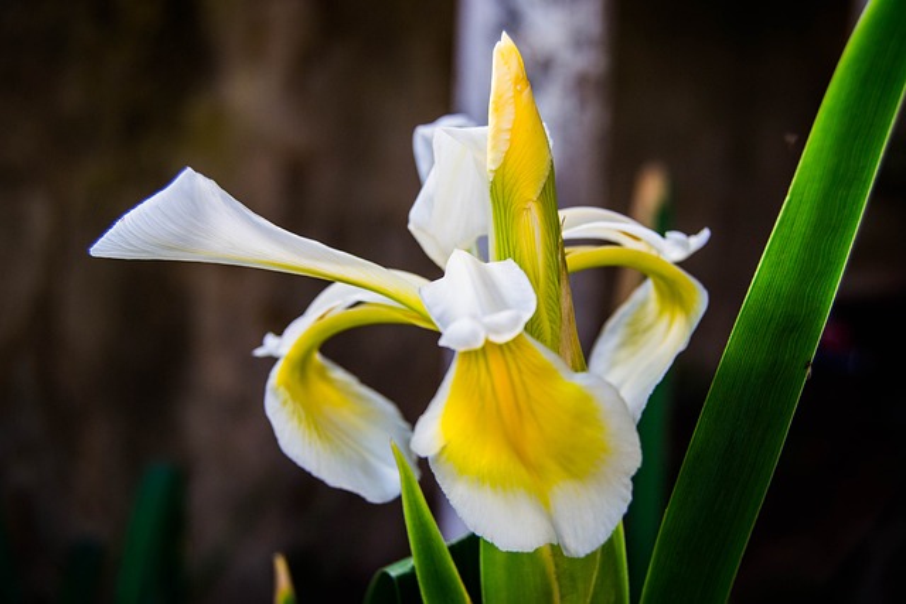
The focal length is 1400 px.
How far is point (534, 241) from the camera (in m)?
0.238
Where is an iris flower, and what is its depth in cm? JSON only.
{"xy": [482, 310], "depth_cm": 21.3}
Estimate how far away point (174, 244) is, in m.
0.229
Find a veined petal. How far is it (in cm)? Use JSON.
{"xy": [235, 239], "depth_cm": 23.0}
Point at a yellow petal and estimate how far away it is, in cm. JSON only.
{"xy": [531, 449], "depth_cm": 21.7}
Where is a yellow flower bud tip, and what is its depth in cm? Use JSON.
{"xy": [506, 99], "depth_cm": 22.9}
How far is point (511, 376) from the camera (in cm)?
21.8
